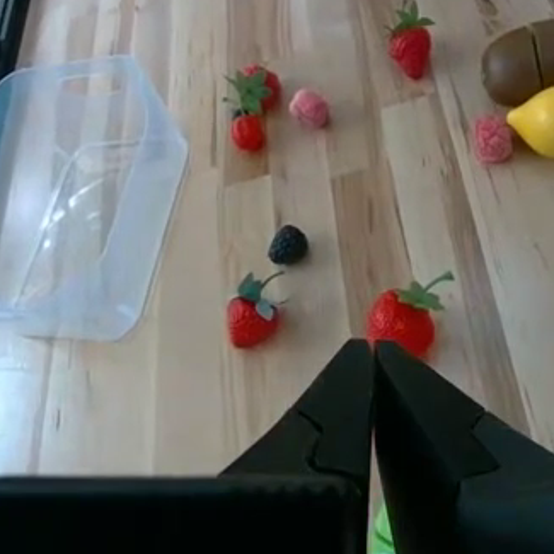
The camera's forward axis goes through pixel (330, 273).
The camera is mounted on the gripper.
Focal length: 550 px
In the camera frame (x right, y down, z forward), what are the coordinates of the kiwi if the origin is placed at the point where the gripper's fingertips meet? Use metres. Answer: (0.113, -0.146, 0.219)
In metres, how far is the dark berry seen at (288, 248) from the fingertips along x, y and z, given camera axes x right, y down, z forward? Positive values mean it lies in that axis's positive direction from the fingertips. Answer: (-0.036, -0.035, 0.240)
